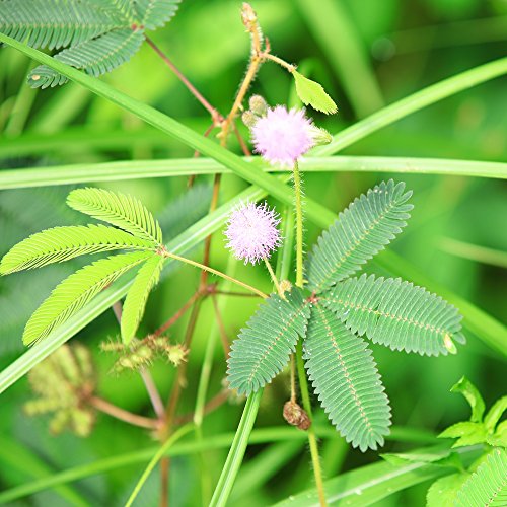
range delta the spot at pixel (71, 39) minus the spot at pixel (351, 346) (centimetres) = 5
the compound fern-like leaf at (346, 380) depth value (centimetres) = 30
the spot at pixel (309, 87) observed depth (centimetres) = 30
line length the fuzzy pink flower head at (252, 232) to the compound fern-like leaf at (346, 380) (centimetres) = 5
